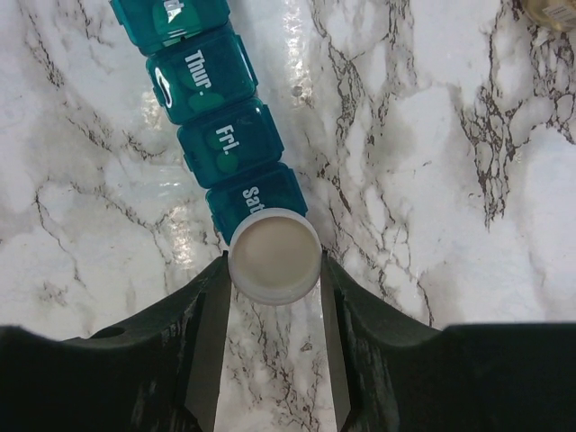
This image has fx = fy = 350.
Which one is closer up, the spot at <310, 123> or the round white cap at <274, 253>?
the round white cap at <274, 253>
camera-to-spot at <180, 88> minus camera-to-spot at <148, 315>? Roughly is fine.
~6 centimetres
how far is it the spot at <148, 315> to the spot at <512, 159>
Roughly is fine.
~18 centimetres
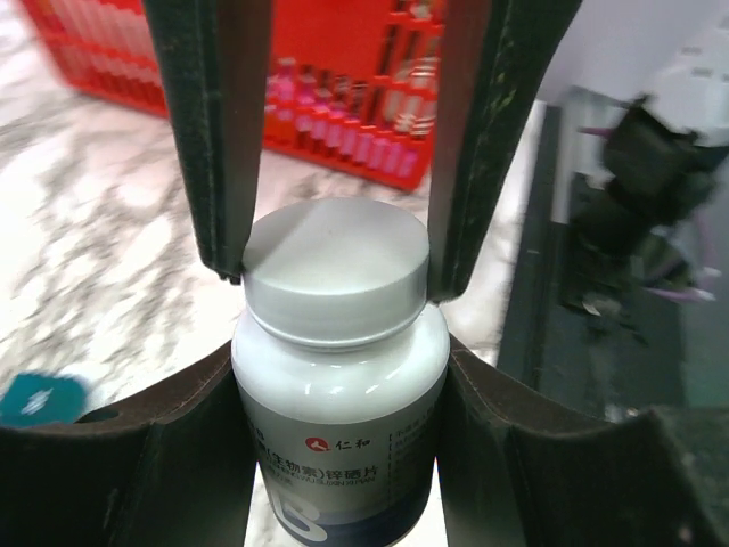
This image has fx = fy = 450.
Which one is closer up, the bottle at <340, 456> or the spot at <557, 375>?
the bottle at <340, 456>
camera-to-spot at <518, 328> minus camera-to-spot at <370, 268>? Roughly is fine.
~29 centimetres
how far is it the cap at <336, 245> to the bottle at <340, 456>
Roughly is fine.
~4 centimetres
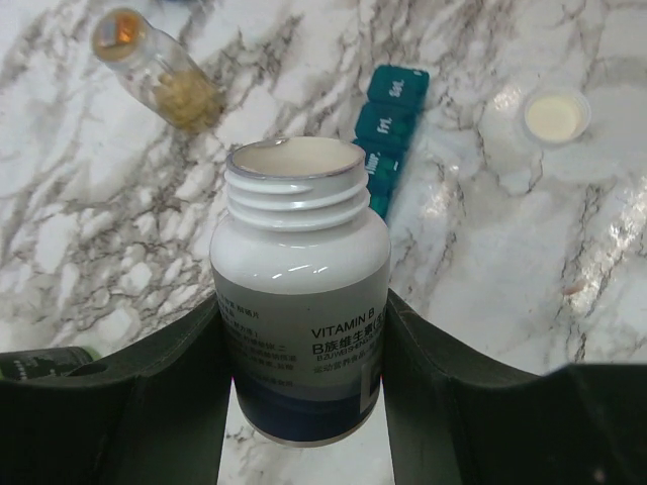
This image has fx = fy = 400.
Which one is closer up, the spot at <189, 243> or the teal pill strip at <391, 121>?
the teal pill strip at <391, 121>
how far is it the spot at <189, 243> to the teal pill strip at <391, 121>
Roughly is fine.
~18 centimetres
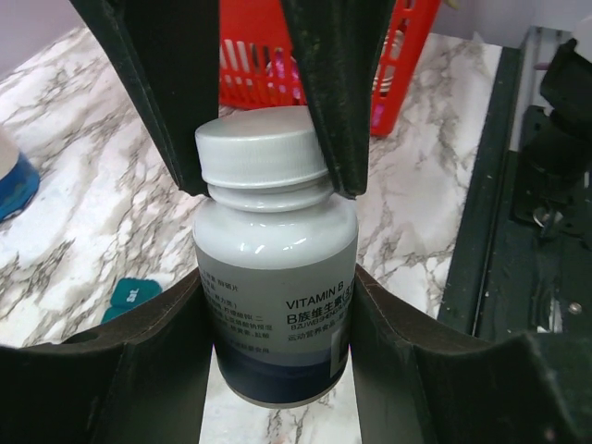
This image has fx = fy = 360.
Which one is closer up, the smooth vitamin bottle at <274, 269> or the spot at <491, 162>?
the smooth vitamin bottle at <274, 269>
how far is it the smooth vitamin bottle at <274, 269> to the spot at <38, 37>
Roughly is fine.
~75 centimetres
